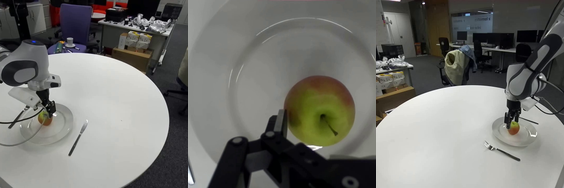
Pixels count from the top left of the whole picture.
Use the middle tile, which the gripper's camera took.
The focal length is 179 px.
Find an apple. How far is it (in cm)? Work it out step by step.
Pixel: (323, 109)
Edge pixels: (313, 76), (327, 145)
Apparent size = sqrt((327 - 313)^2 + (145 - 76)^2) = 70 px
Actual size ≈ 6.2 cm
Depth = focal length * actual size / apparent size = 179 * 6.2 / 70 = 15.9 cm
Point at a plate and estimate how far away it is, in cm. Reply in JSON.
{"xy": [209, 78], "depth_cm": 19.1}
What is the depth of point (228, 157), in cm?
9.3
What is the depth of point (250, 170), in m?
0.10
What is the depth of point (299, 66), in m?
0.20
